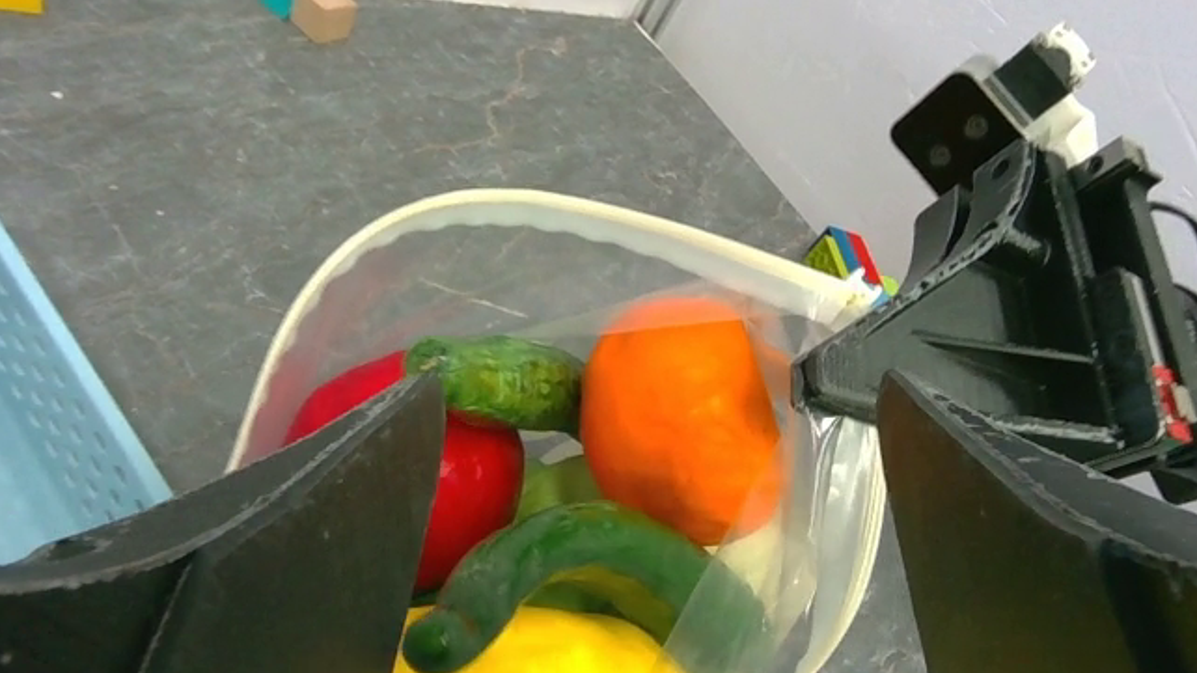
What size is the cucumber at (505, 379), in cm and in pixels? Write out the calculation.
Actual size ≈ 4.6 cm
Opposite edges: (407, 358), (578, 396)
Apparent size = √((578 - 407)² + (396 - 358)²) = 175 px
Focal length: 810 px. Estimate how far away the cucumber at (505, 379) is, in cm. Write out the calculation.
Depth = focal length × actual size / apparent size = 810 × 4.6 / 175 = 21.3 cm
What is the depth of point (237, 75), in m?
0.520
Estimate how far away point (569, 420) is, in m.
0.220
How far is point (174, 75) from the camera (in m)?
0.493
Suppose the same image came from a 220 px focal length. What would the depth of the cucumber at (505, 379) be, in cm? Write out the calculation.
Depth = focal length × actual size / apparent size = 220 × 4.6 / 175 = 5.8 cm
